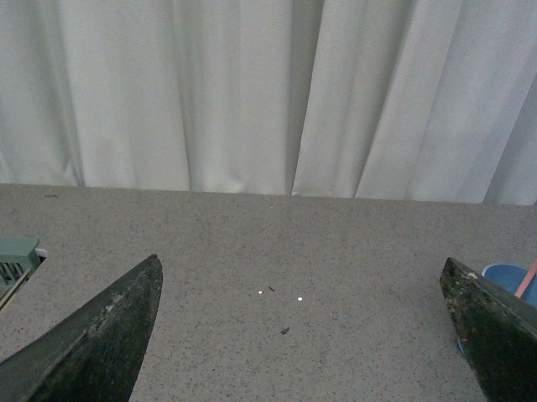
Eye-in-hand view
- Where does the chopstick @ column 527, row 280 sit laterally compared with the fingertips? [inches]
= right 10.6
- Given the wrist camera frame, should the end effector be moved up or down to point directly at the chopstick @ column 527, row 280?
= down
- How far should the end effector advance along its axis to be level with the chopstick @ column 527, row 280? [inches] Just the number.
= 7.5
